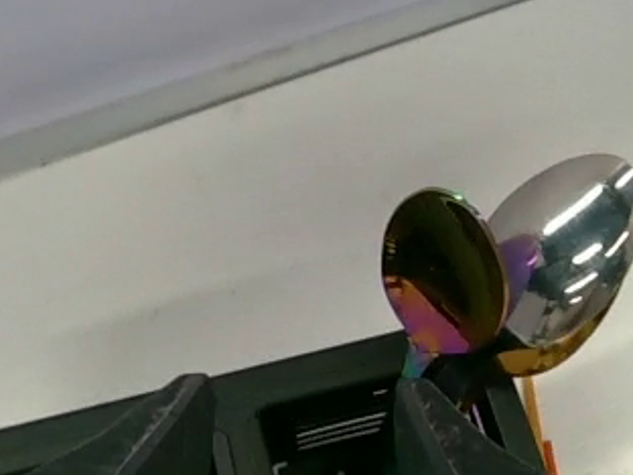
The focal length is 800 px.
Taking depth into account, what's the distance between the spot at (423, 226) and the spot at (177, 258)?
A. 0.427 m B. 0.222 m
B

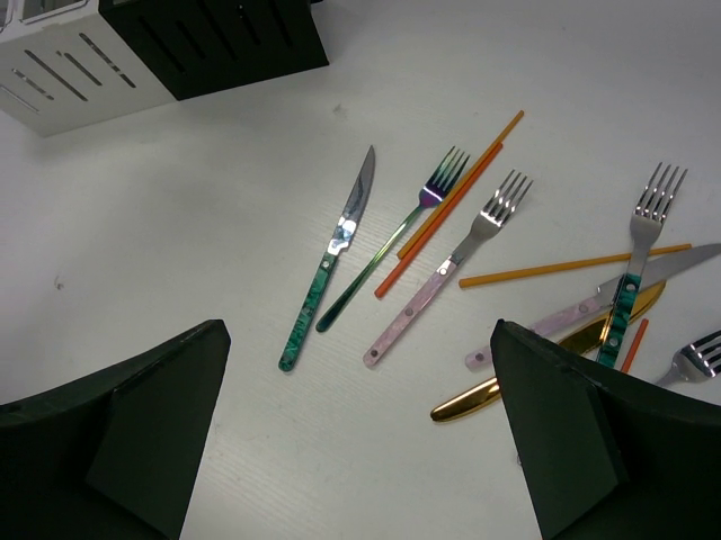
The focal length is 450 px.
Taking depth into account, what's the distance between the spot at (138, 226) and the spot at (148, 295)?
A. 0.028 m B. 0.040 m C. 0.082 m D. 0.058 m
C

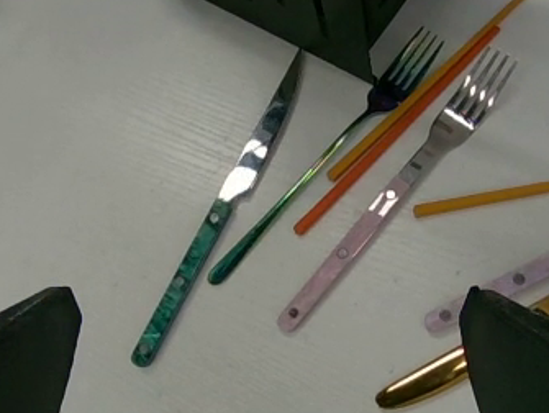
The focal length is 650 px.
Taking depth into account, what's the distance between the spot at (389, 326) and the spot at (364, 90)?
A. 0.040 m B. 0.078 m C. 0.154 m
C

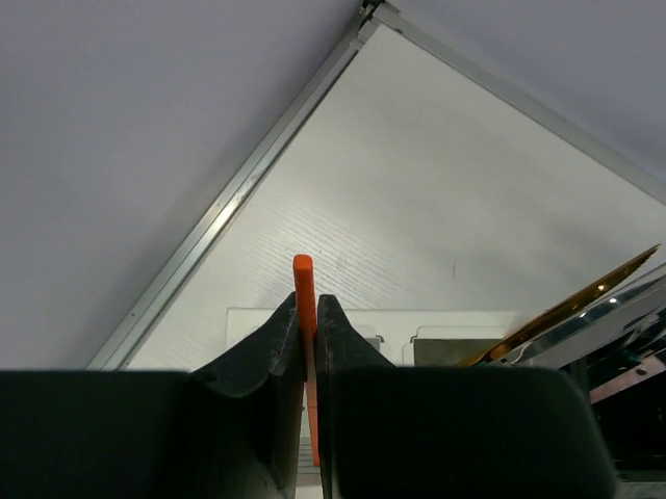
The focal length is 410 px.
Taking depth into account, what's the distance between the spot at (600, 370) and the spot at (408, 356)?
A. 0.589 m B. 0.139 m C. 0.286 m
B

